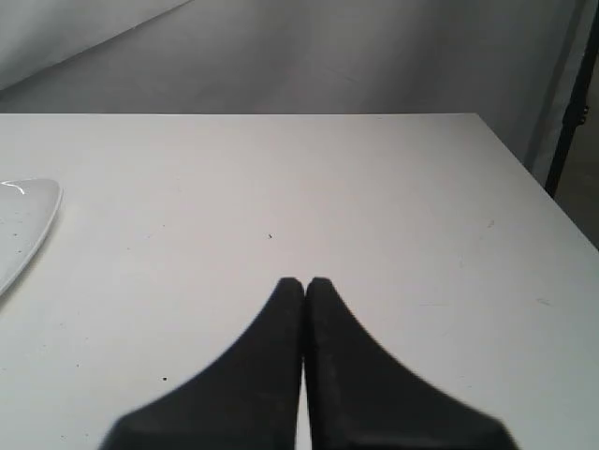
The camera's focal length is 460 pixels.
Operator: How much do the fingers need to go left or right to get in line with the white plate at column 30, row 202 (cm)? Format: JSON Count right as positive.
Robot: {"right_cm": -26.6}
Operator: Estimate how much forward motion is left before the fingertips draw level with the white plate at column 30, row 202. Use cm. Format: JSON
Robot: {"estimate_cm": 34.0}
